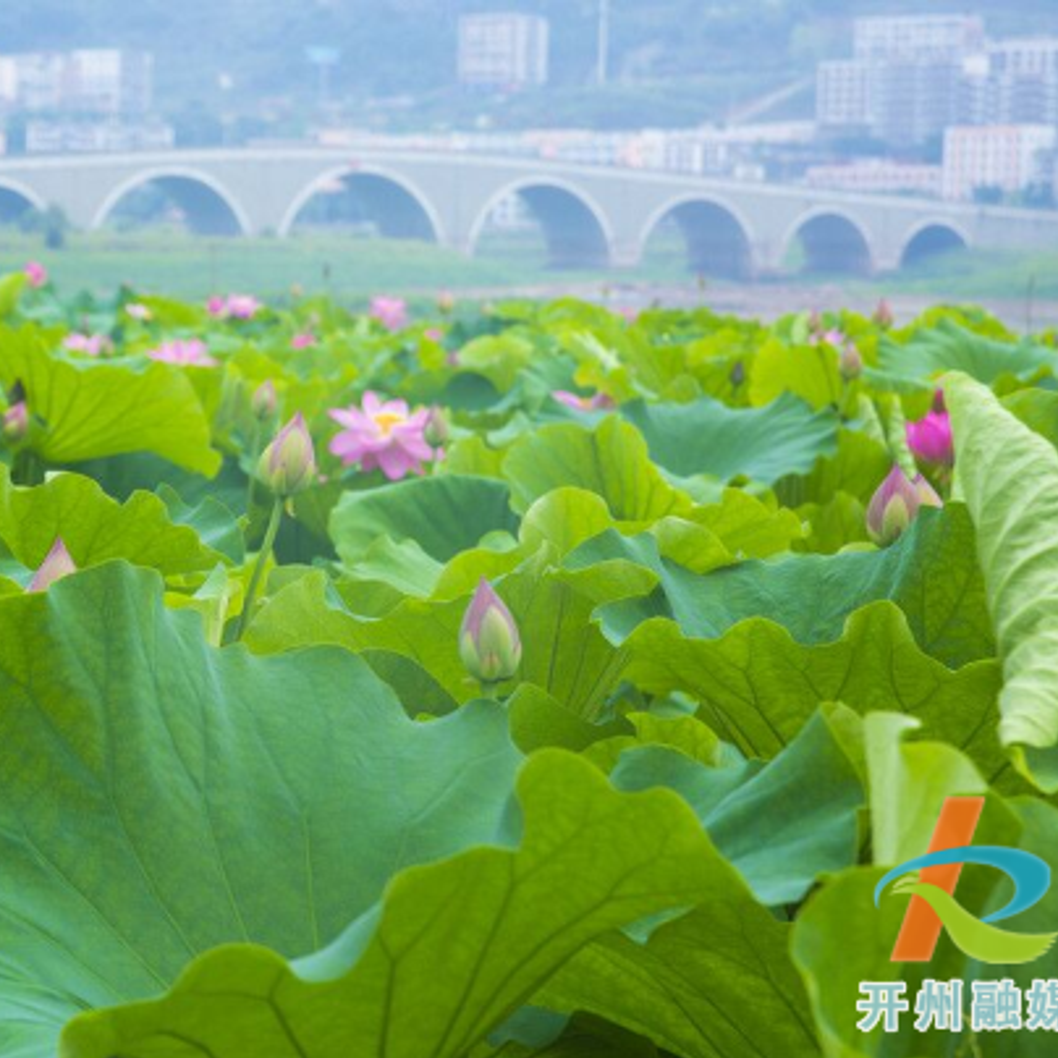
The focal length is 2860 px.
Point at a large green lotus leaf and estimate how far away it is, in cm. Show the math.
Pixel: (818, 587)
Endpoints: (566, 561), (985, 598)
Apparent size = sqrt((985 - 566)**2 + (598 - 561)**2) = 421 px
Actual size ~ 36.0 cm
Depth = focal length * actual size / apparent size = 2860 * 36.0 / 421 = 244.6 cm
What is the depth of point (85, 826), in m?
2.408
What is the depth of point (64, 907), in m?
2.406
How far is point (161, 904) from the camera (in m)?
2.407
